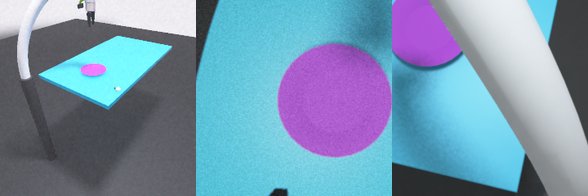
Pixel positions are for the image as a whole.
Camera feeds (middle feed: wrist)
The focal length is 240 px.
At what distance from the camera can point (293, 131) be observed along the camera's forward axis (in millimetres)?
406

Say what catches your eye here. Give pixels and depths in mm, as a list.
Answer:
- plate [334, 100]: 398 mm

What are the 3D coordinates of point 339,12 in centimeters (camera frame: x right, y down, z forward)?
(7.2, -14.2, 38.0)

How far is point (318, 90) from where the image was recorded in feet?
1.31

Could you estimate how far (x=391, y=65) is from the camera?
1.237ft

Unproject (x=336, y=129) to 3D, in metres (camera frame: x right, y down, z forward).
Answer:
(0.071, 0.054, 0.405)

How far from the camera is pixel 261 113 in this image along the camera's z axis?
1.407 feet

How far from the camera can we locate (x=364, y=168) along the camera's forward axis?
410 mm

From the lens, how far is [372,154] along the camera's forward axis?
0.40 meters

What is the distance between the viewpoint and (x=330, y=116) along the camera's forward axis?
40.3 cm

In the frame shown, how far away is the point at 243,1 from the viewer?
40.6 cm
